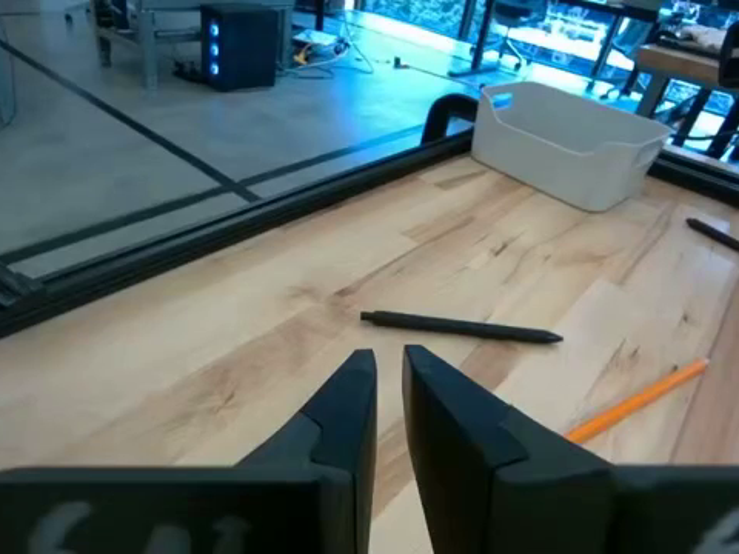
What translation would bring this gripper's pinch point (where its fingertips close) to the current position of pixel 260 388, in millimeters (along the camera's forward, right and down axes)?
(175, -67, 45)

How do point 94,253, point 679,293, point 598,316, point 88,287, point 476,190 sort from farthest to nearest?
point 94,253 → point 476,190 → point 679,293 → point 598,316 → point 88,287

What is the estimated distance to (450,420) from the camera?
0.072 meters

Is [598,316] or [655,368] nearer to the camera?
[655,368]

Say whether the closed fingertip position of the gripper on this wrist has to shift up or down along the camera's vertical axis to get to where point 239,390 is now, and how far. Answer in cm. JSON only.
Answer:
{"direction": "down", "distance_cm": 4.5}

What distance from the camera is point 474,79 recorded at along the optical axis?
4.105 m

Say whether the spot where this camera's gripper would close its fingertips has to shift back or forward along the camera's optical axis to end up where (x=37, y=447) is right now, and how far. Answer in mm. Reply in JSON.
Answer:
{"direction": "forward", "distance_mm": 121}

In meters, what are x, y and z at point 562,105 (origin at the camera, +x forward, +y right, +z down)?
(0.637, 0.240, -0.214)

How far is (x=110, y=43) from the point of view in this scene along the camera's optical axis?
3350 mm

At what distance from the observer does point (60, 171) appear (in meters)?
2.044

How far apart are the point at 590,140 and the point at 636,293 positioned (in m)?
0.265

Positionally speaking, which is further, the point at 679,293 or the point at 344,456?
the point at 679,293

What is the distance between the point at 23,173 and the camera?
2.000 metres

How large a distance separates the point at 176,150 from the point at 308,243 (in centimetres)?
222.6

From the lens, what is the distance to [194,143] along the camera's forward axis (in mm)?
2465

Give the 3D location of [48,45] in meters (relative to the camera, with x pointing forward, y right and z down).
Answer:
(3.434, -2.309, -1.666)

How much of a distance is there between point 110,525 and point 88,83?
11.728ft

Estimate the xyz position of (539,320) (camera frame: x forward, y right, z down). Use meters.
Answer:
(0.383, 0.127, 0.033)

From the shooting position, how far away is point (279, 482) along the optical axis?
34 millimetres

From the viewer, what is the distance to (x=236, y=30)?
2.988 metres

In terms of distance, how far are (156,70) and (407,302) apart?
3227 mm

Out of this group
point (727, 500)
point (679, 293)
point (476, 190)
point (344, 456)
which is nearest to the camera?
point (727, 500)

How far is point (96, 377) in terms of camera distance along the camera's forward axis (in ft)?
0.883

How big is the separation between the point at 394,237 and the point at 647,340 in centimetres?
21.4

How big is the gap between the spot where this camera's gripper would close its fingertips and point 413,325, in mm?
241

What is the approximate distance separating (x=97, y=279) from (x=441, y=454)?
30.8 centimetres

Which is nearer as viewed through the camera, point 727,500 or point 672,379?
point 727,500
